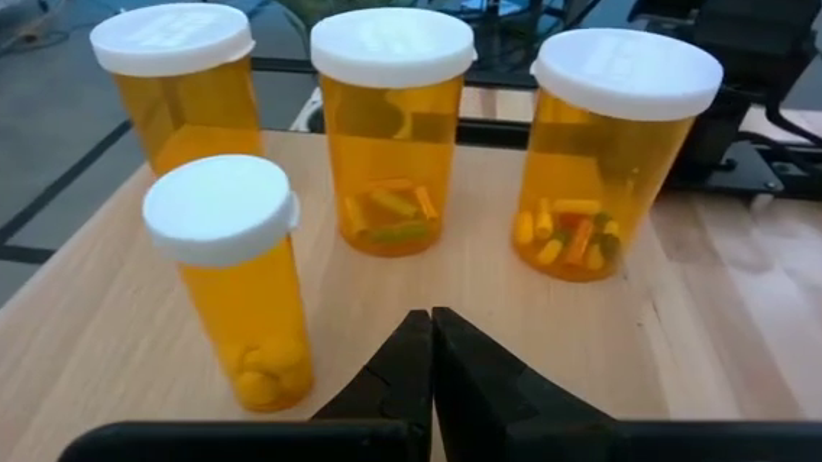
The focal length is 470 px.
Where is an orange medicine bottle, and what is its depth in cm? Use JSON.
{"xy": [630, 83], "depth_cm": 11.0}
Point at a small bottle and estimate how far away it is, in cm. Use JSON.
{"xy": [222, 209], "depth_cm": 8.2}
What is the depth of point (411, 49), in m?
0.121
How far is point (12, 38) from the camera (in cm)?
281.8
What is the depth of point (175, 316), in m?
0.141
